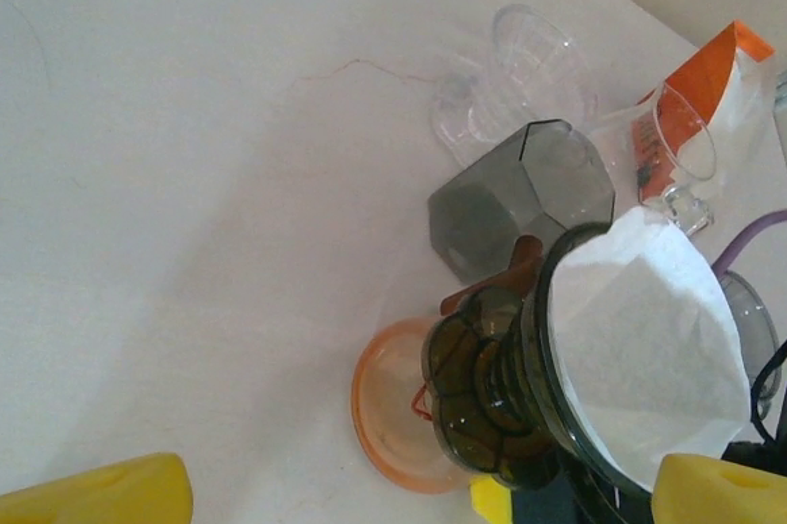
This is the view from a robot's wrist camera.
Input: If someone looked at this image through the back of the sheet, on which side of the white coffee filter would they see the dark smoked dripper, left or right?
Output: right
Input: From the viewpoint of someone looking back toward the camera, is the white coffee filter left of the dark smoked dripper?
Output: yes
